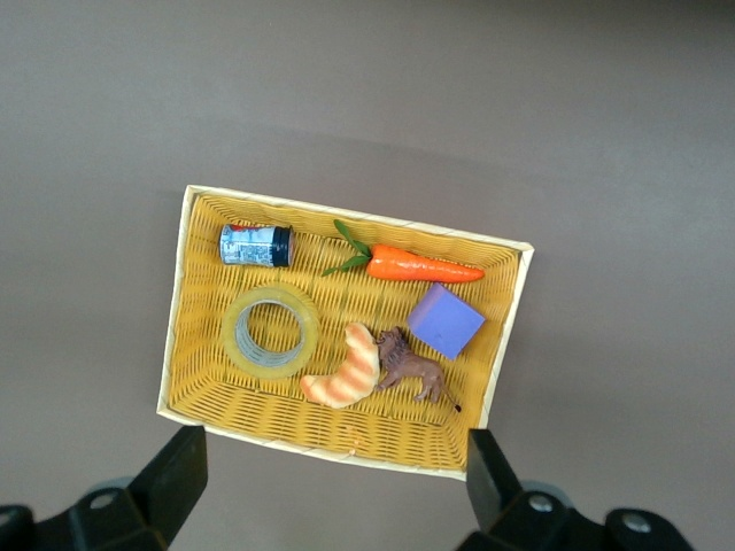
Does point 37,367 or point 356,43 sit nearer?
point 356,43

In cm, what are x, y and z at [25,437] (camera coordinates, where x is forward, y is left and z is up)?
(59.6, 46.6, -21.8)

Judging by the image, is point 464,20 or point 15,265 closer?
point 464,20

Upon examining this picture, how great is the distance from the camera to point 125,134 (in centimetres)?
53.9

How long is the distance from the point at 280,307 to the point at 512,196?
1.044 feet

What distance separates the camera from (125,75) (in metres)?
0.529

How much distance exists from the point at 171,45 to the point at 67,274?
31.5cm

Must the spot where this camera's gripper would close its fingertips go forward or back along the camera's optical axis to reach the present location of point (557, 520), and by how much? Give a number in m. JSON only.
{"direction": "back", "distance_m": 0.066}

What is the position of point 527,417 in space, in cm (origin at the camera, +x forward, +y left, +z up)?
(57.7, -20.5, -18.3)

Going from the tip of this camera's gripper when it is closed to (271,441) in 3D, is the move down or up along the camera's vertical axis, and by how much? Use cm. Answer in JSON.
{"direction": "down", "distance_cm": 13.2}

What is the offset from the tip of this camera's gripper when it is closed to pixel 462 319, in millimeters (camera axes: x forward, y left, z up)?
(331, -113, 13)

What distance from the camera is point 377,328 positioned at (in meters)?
0.563

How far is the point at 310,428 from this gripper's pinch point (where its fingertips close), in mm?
404

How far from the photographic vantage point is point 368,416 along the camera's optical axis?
0.573m

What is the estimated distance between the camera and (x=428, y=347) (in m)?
0.554

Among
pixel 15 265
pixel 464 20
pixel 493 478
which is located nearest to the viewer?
pixel 493 478

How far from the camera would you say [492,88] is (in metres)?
0.524

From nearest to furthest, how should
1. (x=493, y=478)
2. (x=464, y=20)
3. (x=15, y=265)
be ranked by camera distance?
(x=493, y=478) < (x=464, y=20) < (x=15, y=265)

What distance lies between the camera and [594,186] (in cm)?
53.7

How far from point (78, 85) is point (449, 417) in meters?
0.613

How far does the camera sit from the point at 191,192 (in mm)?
479

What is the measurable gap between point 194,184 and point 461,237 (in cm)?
33.0

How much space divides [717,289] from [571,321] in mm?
185

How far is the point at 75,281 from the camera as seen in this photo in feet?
1.856

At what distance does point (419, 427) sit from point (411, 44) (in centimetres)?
47.0

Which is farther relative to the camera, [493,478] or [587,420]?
[587,420]

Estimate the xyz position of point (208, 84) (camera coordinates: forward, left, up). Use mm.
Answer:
(529, 194, 231)
